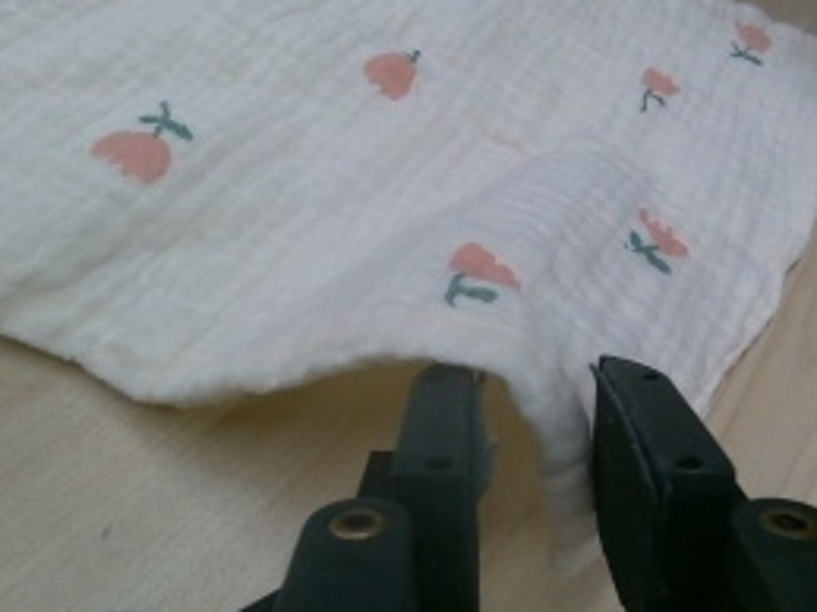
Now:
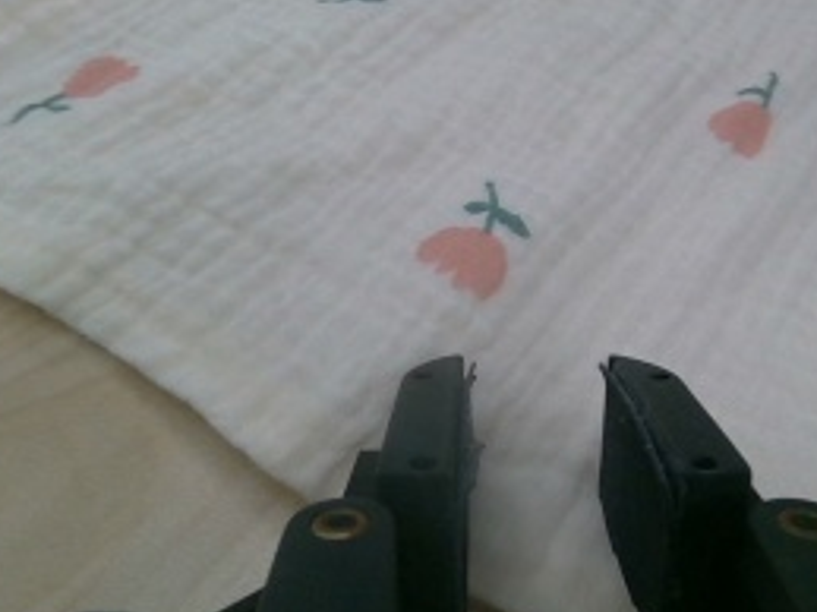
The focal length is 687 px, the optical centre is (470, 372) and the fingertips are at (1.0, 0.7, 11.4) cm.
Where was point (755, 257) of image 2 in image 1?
[383, 173]
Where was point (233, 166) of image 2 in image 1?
out of view
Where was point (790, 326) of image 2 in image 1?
[404, 232]
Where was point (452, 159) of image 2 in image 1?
[133, 83]
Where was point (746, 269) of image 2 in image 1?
[375, 185]
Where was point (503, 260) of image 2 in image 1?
[167, 155]
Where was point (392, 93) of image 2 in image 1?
[81, 25]
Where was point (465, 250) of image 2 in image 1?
[134, 148]
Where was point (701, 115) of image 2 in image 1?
[358, 59]
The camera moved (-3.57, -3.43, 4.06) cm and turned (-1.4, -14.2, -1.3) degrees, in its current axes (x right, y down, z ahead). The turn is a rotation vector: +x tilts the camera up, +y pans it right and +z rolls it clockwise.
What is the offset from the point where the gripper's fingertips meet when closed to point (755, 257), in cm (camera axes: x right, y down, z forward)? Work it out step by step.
Same point in image 1: (383, 173)
Lens distortion: small
With the camera's turn undone = (383, 173) rotated by (1.4, 14.2, 1.3) degrees = (559, 155)
Disparity in x = 559 - 755 = -196 px
Pixels from centre = 559 - 470 = 89 px
Depth = (focal length * move right - pixels from centre * move ahead) / disparity = (687 * (-3.57) - 89 * 4.06) / (-196) = (-2452.59 - 361.34) / (-196) = -2813.93 / (-196) = 14.4 cm
Right of the camera = (x - centre x) * depth / focal length = (755 - 470) * 14.4 / 687 = 6.0 cm
Down from the camera = (y - centre y) * depth / focal length = (257 - 372) * 14.4 / 687 = -2.4 cm
From the fingertips = (right, down, depth) - fingertips = (6.0, -2.4, 14.4) - (1.0, 0.7, 11.4) = (5.0, -3.1, 3.0) cm
Between the fingers? no
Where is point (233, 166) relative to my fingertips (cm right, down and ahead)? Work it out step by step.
Same point in image 1: out of view, so can't triangulate
Estimated depth ~ 14.3 cm
Right of the camera = (x - centre x) * depth / focal length = (233 - 470) * 14.3 / 687 = -4.9 cm
Down from the camera = (y - centre y) * depth / focal length = (166 - 372) * 14.3 / 687 = -4.3 cm
From the fingertips = (right, down, depth) - fingertips = (-4.9, -4.3, 14.3) - (1.0, 0.7, 11.4) = (-5.9, -5.0, 2.9) cm
Between the fingers? no
